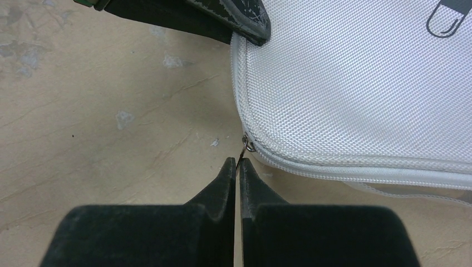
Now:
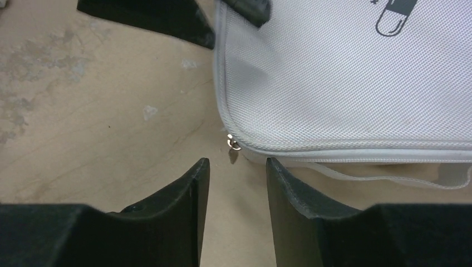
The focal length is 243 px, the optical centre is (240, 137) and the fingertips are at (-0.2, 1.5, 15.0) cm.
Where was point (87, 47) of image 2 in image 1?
[42, 31]
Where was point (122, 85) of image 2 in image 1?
[89, 84]
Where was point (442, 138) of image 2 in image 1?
out of view
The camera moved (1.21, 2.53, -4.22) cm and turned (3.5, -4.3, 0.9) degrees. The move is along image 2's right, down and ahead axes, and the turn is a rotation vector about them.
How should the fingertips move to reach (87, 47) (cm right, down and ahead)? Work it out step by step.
In image 1: (42, 31)
Lens distortion: small
With the camera's turn undone = (42, 31) rotated by (-3.5, 4.3, -0.9) degrees = (73, 56)
Parallax in x = 73 − 87 = -14 px
Pixels from centre = 73 − 240 = -167 px
Depth = (focal length × move right − pixels from centre × move ahead) ÷ parallax = (243 × 1.21 − (-167) × (-4.22)) ÷ (-14) = (294.03 − 704.74) ÷ (-14) = -410.71 ÷ (-14) = 29.3 cm
Right of the camera ≈ -18.7 cm
Down from the camera ≈ -11.1 cm
From the fingertips = (right, down, depth) − fingertips = (-18.7, -11.1, 29.3) − (-0.2, 1.5, 15.0) = (-18.5, -12.6, 14.3) cm
Between the fingers? no
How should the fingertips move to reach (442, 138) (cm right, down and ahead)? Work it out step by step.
In image 1: out of view, so can't triangulate
Depth by eye ≈ 13.7 cm
Right of the camera ≈ 11.6 cm
Down from the camera ≈ 0.1 cm
From the fingertips = (right, down, depth) − fingertips = (11.6, 0.1, 13.7) − (-0.2, 1.5, 15.0) = (11.8, -1.4, -1.3) cm
Between the fingers? no
